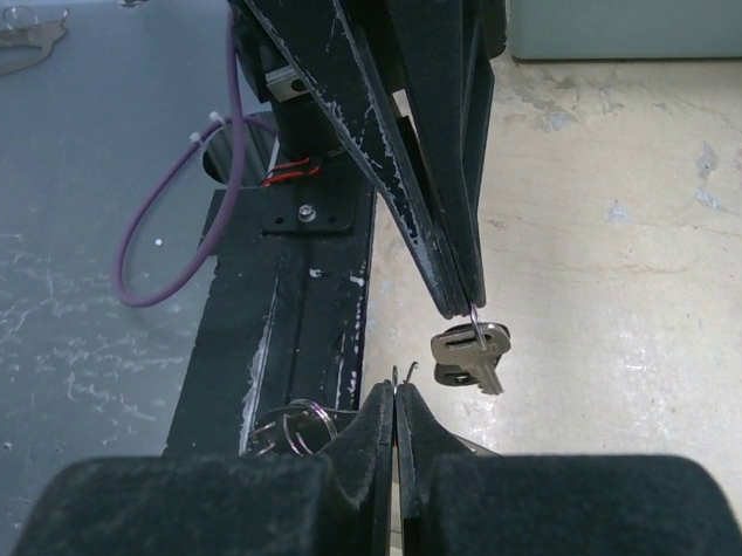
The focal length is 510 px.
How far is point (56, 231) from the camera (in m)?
0.398
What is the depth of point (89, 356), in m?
0.335
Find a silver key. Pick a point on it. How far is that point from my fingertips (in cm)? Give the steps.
Where the fingertips would meet: at (396, 378), depth: about 14.8 cm
Silver key: at (460, 350), depth: about 14.9 cm
Ahead = object depth - fingertip depth = 14.9 - 14.8 = 0.1 cm
Right of the fingertips: about 1.9 cm
Down from the fingertips: about -0.8 cm
Total distance = sqrt(ahead^2 + right^2 + down^2) = sqrt(0.1^2 + 1.9^2 + (-0.8)^2) = 2.1 cm
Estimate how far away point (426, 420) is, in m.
0.106
